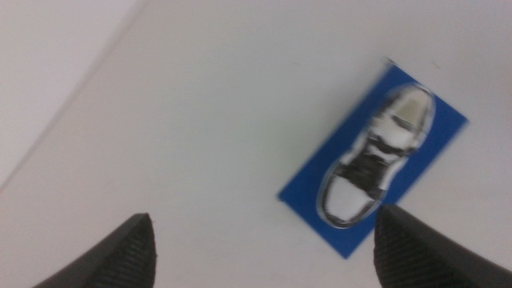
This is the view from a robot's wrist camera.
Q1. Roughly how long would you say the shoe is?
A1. About 155 millimetres, I think.

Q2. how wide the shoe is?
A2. I'd estimate 47 millimetres.

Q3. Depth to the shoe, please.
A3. Depth: 334 millimetres.

